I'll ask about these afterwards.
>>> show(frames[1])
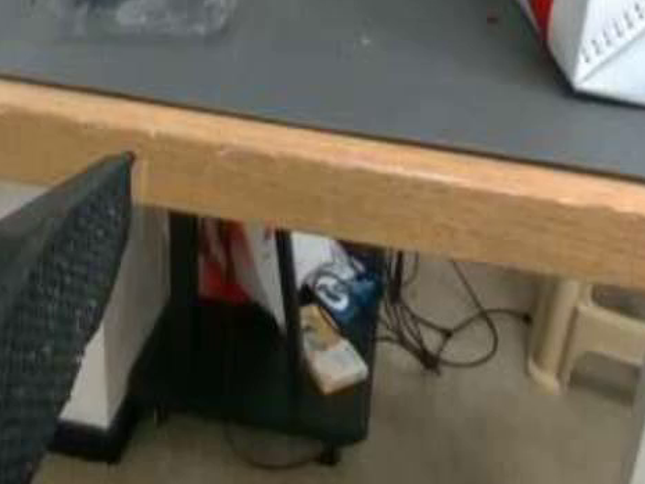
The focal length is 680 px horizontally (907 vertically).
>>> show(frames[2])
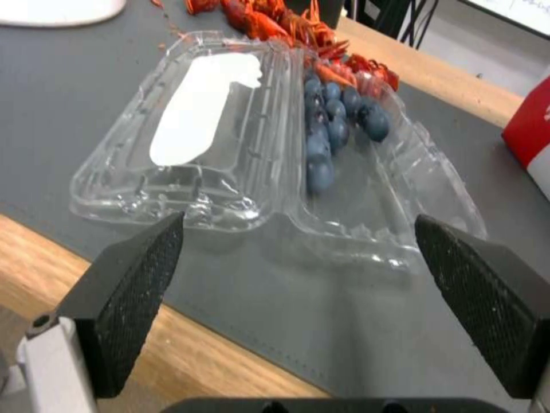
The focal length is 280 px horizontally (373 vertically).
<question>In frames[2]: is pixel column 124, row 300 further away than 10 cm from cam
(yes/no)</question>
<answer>No</answer>
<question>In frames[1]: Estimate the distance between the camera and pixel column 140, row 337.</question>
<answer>129 cm</answer>
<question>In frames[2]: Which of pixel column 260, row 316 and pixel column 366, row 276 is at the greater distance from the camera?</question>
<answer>Pixel column 366, row 276</answer>
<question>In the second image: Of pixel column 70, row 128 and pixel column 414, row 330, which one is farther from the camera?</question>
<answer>Pixel column 70, row 128</answer>
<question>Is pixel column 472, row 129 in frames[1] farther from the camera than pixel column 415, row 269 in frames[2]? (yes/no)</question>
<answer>Yes</answer>
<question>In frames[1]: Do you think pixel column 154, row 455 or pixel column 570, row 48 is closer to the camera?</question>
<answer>Pixel column 570, row 48</answer>
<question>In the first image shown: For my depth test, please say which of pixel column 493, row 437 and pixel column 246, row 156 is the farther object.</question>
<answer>Pixel column 493, row 437</answer>
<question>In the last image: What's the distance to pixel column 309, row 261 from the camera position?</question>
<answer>15 cm</answer>
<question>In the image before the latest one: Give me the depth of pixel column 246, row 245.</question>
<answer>135 cm</answer>
